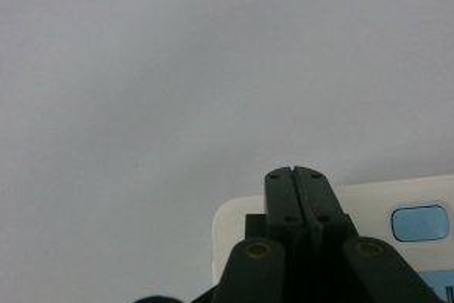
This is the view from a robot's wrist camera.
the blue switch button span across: 1 centimeter
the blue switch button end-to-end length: 2 centimeters
